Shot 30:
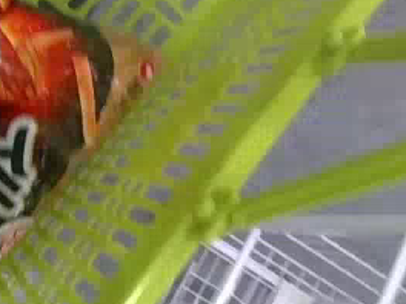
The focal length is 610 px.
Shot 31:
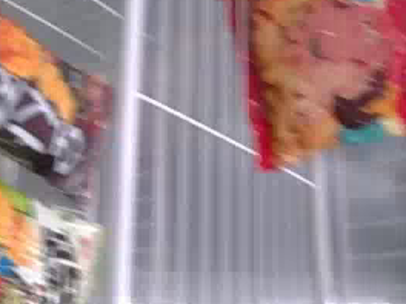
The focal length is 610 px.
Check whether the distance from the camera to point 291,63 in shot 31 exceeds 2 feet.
no

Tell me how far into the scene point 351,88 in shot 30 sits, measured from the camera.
around 4.3 feet

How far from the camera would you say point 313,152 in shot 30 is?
around 4.1 feet

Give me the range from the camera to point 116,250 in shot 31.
around 1.0 feet

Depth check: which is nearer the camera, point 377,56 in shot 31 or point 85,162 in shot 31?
point 377,56 in shot 31

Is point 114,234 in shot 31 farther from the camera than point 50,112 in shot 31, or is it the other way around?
point 50,112 in shot 31

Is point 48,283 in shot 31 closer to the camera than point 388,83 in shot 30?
yes

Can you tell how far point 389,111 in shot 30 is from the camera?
around 4.4 feet

